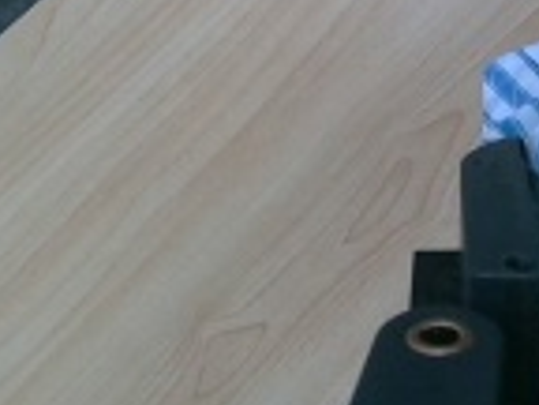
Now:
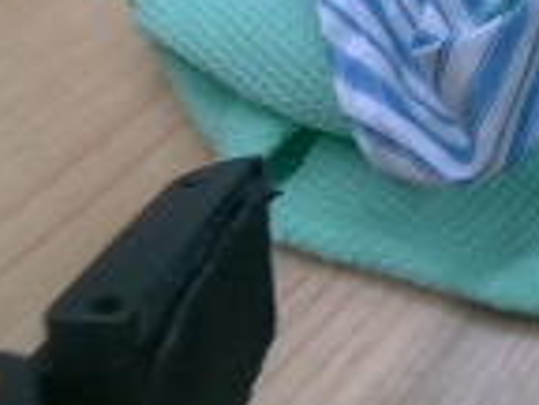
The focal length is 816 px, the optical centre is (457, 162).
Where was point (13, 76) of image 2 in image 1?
out of view
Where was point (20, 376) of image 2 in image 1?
on the gripper
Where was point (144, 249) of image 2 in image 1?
on the gripper
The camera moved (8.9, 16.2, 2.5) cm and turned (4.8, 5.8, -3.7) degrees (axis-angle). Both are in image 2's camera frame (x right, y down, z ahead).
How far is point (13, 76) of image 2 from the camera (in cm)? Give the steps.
In image 1: out of view, so can't triangulate
Depth by eye ≈ 18.2 cm
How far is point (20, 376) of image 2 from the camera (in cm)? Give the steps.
In image 1: it moves with the camera, so can't triangulate
Depth by eye ≈ 6.4 cm
